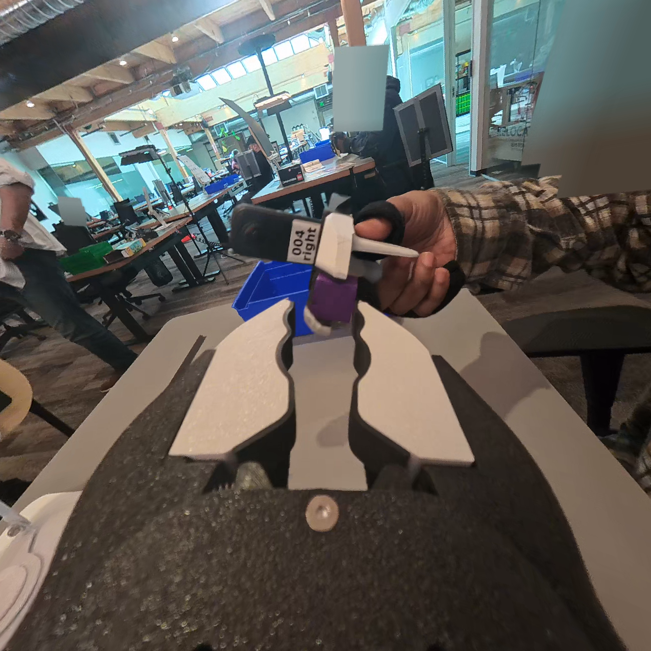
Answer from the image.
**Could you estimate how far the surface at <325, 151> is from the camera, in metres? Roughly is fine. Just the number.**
2.24

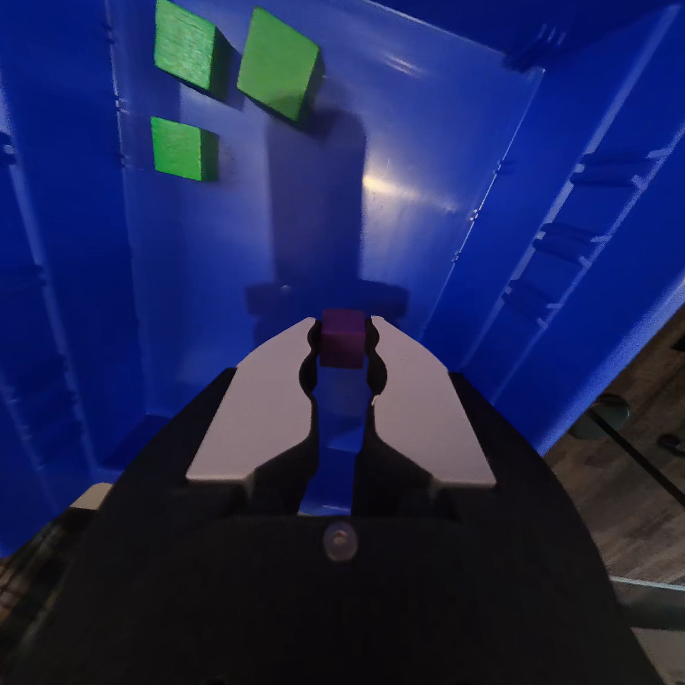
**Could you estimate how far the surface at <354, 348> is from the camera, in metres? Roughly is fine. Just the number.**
0.12

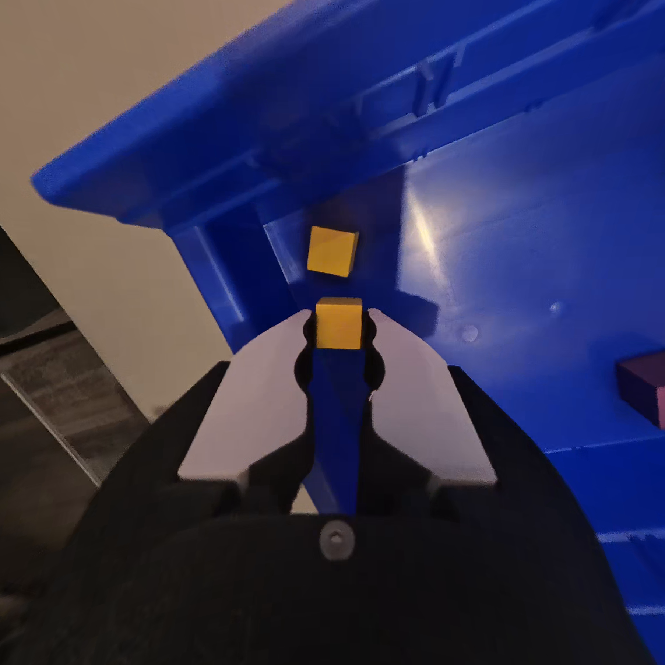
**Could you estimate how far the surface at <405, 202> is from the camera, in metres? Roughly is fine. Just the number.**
0.14

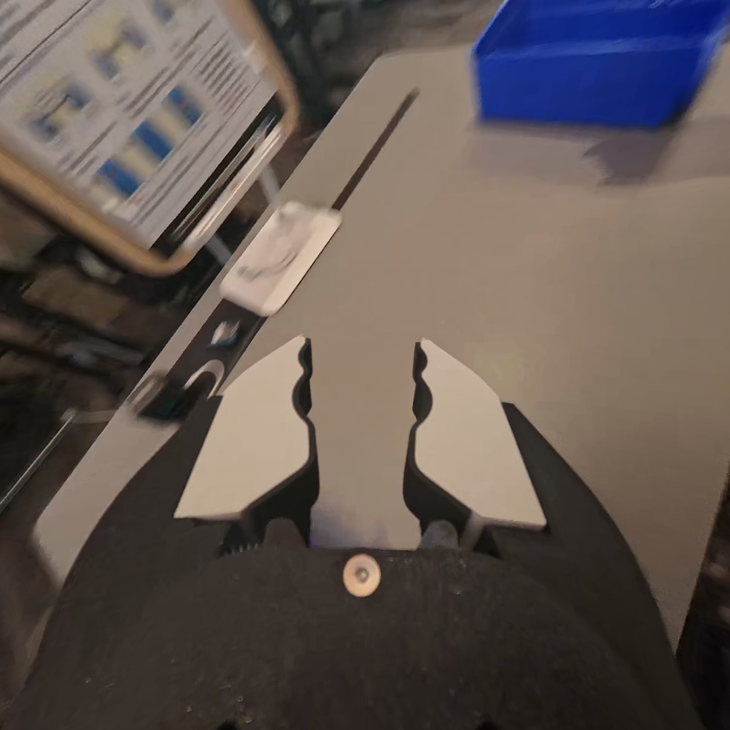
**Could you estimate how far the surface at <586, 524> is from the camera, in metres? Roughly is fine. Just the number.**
0.06

